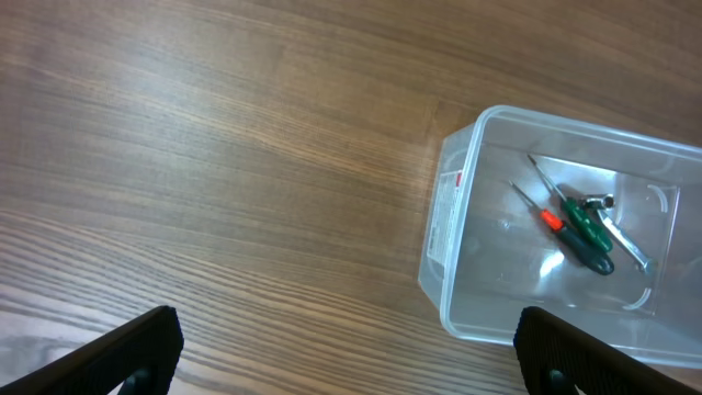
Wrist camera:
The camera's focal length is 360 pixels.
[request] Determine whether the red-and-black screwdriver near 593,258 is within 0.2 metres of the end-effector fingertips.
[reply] no
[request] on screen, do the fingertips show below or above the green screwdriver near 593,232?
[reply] The fingertips appear below the green screwdriver near 593,232 in the image.
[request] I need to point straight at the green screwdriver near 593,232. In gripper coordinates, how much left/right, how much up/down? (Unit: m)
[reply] Aligning the claw with the green screwdriver near 593,232 in the gripper's own frame takes 0.258 metres to the right and 0.126 metres down.
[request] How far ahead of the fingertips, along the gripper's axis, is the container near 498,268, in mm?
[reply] Still 240 millimetres.
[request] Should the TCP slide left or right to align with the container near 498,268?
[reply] That's right.
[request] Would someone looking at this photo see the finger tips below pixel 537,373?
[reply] No.
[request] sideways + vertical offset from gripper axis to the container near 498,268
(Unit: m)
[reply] The sideways and vertical offset from the gripper's axis to the container near 498,268 is 0.157 metres to the right and 0.163 metres down.
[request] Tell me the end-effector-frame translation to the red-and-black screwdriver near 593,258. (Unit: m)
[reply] In the end effector's frame, the offset from the fingertips to the red-and-black screwdriver near 593,258 is 0.261 metres to the right, 0.154 metres down and 0.245 metres forward.
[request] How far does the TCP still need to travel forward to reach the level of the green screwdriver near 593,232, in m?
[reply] The green screwdriver near 593,232 is 0.254 metres ahead.
